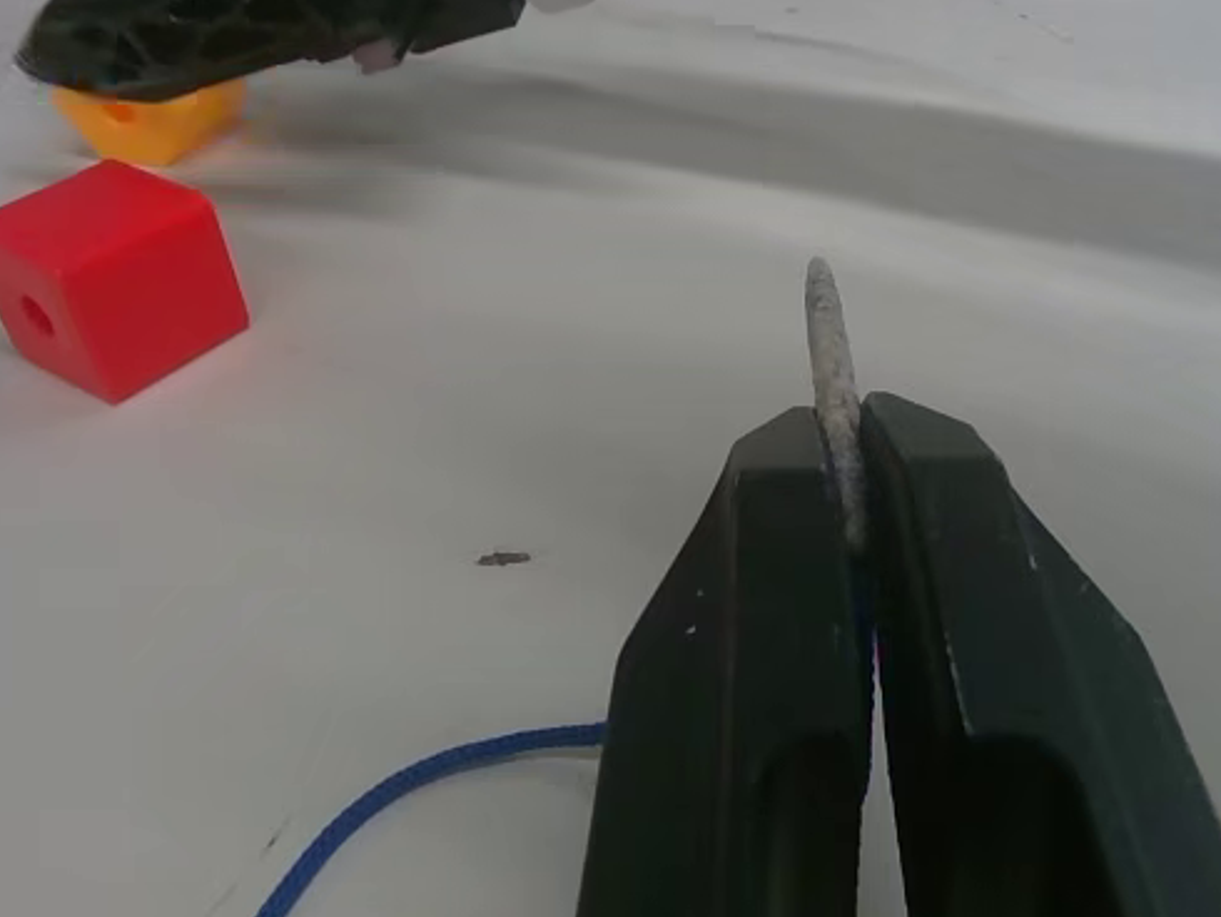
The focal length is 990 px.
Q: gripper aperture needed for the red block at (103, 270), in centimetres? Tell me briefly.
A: 4.3 cm
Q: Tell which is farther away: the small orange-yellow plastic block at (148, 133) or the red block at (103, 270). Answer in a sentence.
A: The small orange-yellow plastic block sits farther back.
